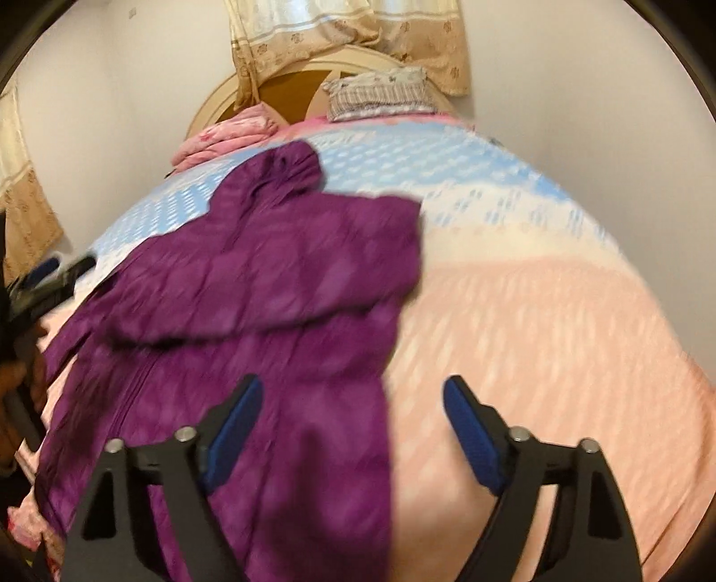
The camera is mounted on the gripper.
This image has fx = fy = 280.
Does the gap between the lens and the surface at 254,236 exceed 71 cm? Return JSON. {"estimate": false}
Does the gap between the lens and the surface at 458,276 exceed 15 cm? Return JSON. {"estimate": true}
Does the gap between the lens and the surface at 437,400 exceed 25 cm? Return JSON. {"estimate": false}
Does the gap between the lens and the surface at 210,302 exceed 57 cm? Return JSON. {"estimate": false}
